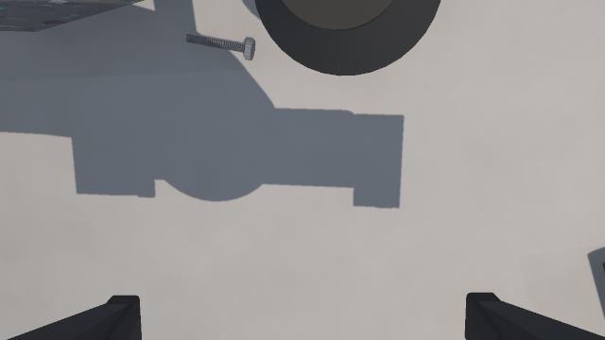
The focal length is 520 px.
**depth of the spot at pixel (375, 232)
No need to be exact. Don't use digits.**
Twenty-six centimetres

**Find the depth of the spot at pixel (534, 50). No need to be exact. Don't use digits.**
Twenty-three centimetres

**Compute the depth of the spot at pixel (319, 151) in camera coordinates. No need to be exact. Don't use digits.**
Twenty-five centimetres

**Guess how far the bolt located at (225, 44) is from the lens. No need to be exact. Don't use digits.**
Twenty-four centimetres

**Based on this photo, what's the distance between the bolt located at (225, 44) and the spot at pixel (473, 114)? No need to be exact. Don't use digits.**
Twelve centimetres

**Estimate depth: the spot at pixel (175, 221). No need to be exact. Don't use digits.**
Twenty-seven centimetres

